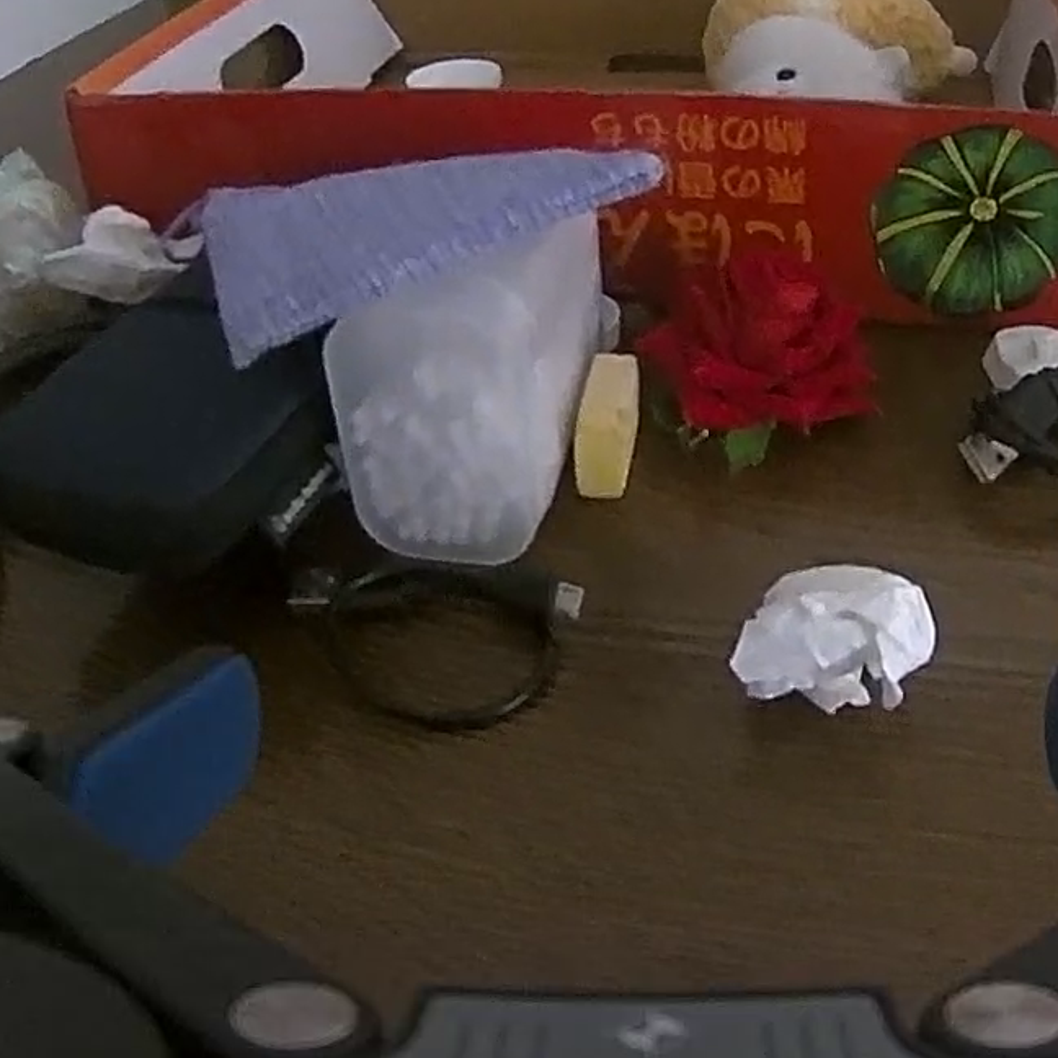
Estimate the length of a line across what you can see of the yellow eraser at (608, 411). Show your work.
Physical size ≈ 3.6 cm
Endpoints: (596, 499), (617, 355)
Size in the image = √((617 - 596)² + (499 - 355)²) = 146 px
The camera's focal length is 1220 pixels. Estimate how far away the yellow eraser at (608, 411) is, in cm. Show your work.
Depth = focal length · physical size / size in the image = 1220 · 3.6 / 146 = 30.1 cm
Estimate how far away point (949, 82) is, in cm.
52.1
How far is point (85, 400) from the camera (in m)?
0.252
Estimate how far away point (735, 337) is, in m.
0.304
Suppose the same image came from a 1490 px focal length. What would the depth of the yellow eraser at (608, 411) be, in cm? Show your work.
Depth = focal length · physical size / size in the image = 1490 · 3.6 / 146 = 36.7 cm
